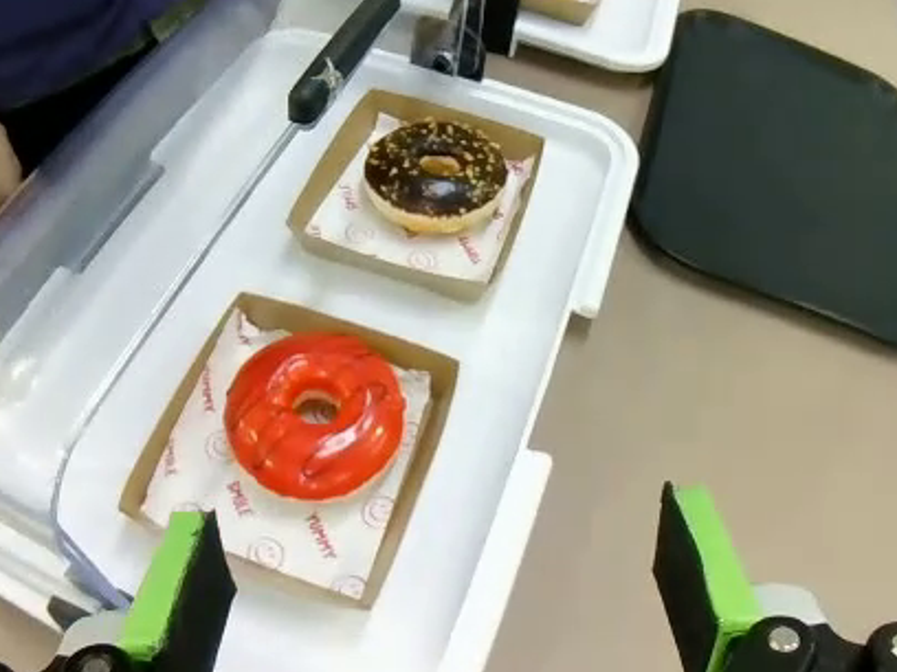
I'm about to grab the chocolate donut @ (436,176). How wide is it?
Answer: 9.0 centimetres
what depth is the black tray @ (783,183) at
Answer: 57.0 centimetres
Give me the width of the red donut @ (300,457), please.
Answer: 8.9 centimetres
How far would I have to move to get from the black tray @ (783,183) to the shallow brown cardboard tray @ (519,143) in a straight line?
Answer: 22.3 centimetres
